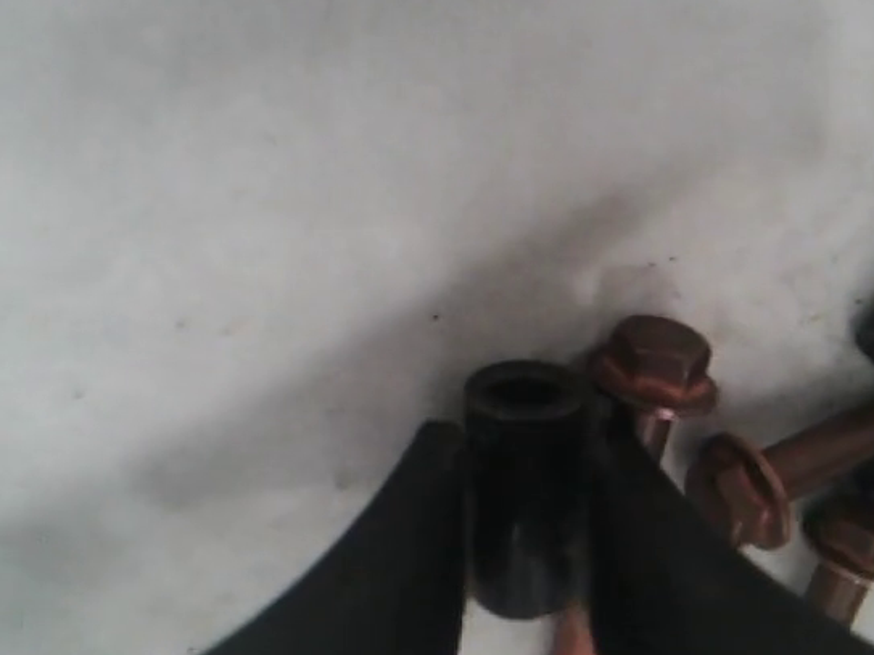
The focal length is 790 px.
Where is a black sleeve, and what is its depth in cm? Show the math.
Pixel: (525, 522)
Endpoints: (531, 361), (531, 618)
Apparent size = 618 - 361 = 257 px
Actual size ≈ 3.5 cm
Depth = focal length · actual size / apparent size = 790 · 3.5 / 257 = 10.8 cm
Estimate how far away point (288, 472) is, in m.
0.123
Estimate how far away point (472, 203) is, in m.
0.122
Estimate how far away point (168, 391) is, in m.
0.113
